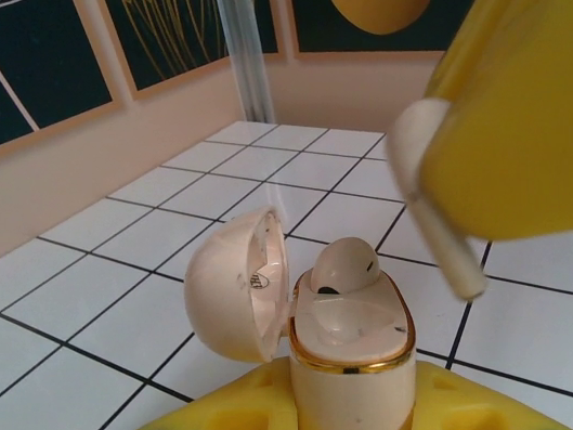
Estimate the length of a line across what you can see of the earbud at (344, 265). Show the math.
Real size ≈ 1.4 cm
Endpoints: (311, 275), (376, 256)
Size in pixels = sqrt((376 - 311)^2 + (275 - 256)^2) = 68 px
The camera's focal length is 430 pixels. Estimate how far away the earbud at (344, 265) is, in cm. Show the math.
Depth = focal length * real size / size in pixels = 430 * 1.4 / 68 = 8.9 cm
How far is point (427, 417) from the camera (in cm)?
6.7
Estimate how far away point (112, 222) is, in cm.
52.3
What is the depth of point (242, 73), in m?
0.776
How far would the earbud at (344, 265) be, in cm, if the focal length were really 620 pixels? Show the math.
Depth = focal length * real size / size in pixels = 620 * 1.4 / 68 = 12.8 cm
